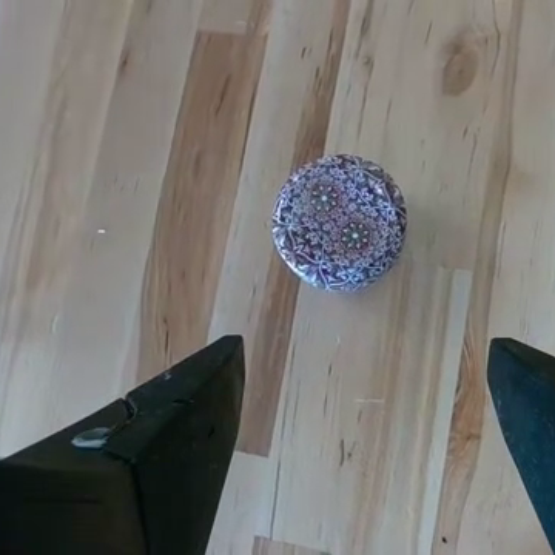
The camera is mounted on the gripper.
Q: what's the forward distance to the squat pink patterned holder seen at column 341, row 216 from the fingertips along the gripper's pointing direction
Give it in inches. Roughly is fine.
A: 5 inches
